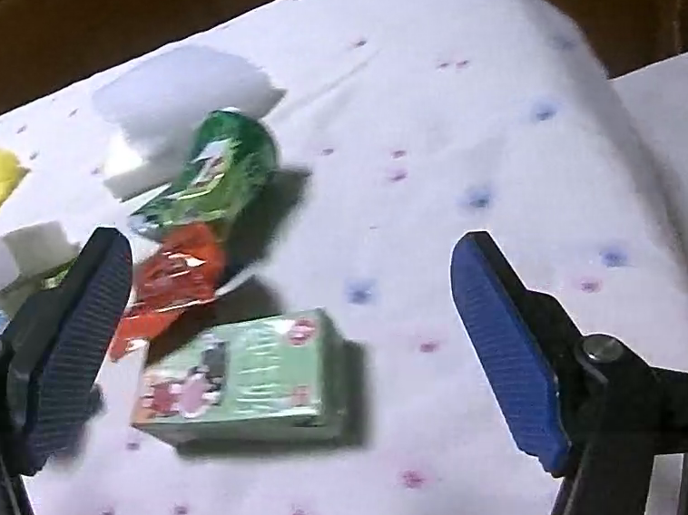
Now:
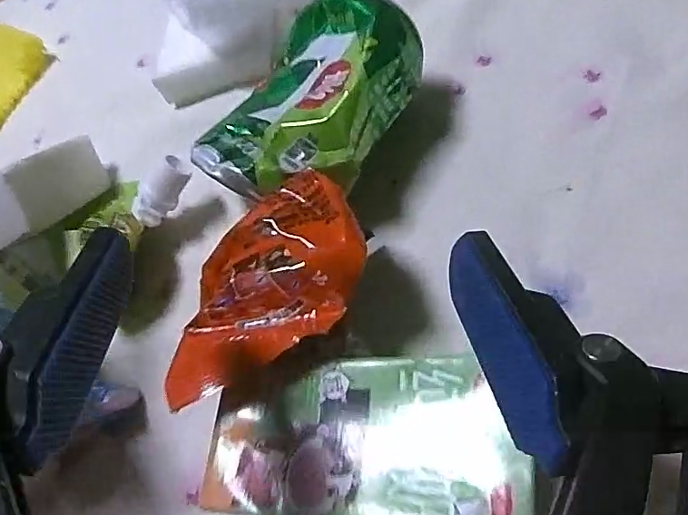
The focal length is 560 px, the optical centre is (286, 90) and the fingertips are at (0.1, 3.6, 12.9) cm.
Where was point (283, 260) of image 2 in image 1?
[177, 270]
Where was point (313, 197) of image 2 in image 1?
[195, 233]
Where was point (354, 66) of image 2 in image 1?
[226, 158]
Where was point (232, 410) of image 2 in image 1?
[151, 363]
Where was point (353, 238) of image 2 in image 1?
[219, 257]
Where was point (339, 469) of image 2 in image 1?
[211, 389]
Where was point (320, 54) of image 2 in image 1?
[210, 154]
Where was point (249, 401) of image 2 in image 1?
[160, 356]
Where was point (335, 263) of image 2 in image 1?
[207, 269]
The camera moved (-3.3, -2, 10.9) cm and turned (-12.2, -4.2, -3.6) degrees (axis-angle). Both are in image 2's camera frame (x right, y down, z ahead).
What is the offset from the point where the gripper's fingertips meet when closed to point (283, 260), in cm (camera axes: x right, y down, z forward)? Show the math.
Match in image 1: (177, 270)
Lens distortion: too large to triangulate
Estimated depth ≈ 14.6 cm
Right of the camera ≈ -0.1 cm
Down from the camera ≈ 4.6 cm
From the fingertips = (right, down, depth) − fingertips = (-0.1, 4.6, 14.6) − (0.1, 3.6, 12.9) = (-0.2, 1.0, 1.7) cm
Is that point where the fingertips would close? maybe
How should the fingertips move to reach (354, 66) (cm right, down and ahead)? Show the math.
Match in image 1: (226, 158)
Lens distortion: small
Corrected for the turn = (226, 158) rotated by (12.2, 4.2, 3.6) degrees = (267, 36)
Parallax in x = 267 − 354 = -87 px
Pixels from centre = 267 − 286 = -19 px
Depth = (focal length × move right − pixels from centre × move ahead) / parallax = (560 × (-3.3) − (-19) × 10.9) / (-87) = (-1848 − (-207.1)) / (-87) = -1640.9 / (-87) = 18.9 cm
Right of the camera = (x − centre x) × depth / focal length = (354 − 286) × 18.9 / 560 = 2.3 cm
Down from the camera = (y − centre y) × depth / focal length = (66 − 90) × 18.9 / 560 = -0.8 cm
From the fingertips = (right, down, depth) − fingertips = (2.3, -0.8, 18.9) − (0.1, 3.6, 12.9) = (2.2, -4.4, 6.0) cm
Is that point where the fingertips would close? no
